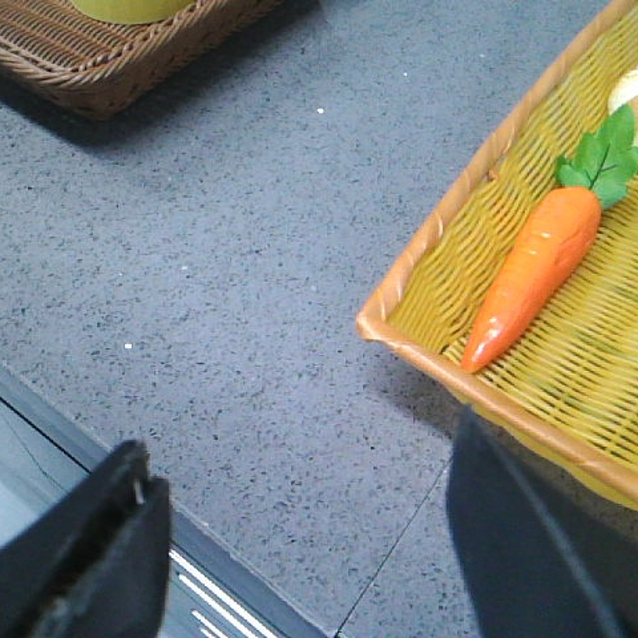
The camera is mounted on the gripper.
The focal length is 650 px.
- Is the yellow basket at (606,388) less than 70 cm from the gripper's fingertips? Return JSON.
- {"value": true}
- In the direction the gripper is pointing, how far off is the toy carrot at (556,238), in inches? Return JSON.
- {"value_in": 10.3}
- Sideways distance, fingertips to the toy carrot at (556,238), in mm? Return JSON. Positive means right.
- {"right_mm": 144}
